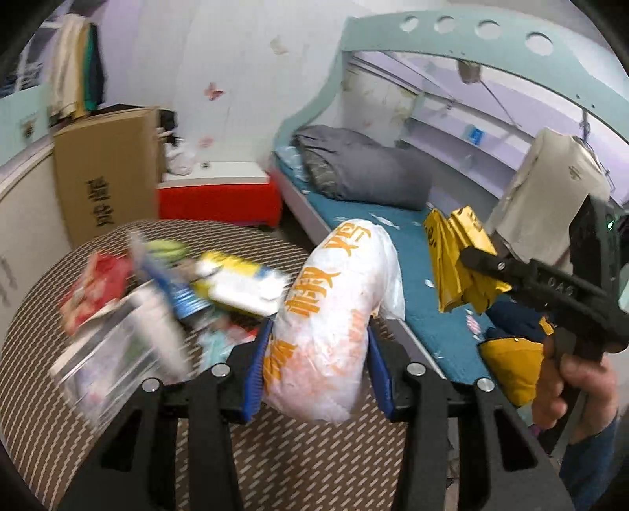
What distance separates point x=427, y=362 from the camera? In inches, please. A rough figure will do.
26 inches
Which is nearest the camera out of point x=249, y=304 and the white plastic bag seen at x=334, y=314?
the white plastic bag seen at x=334, y=314
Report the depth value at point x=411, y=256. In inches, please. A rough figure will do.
41 inches
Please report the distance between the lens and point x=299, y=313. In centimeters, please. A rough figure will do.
10 centimeters
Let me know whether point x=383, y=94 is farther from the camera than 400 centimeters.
no
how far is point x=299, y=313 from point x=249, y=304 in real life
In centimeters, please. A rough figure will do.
14 centimeters
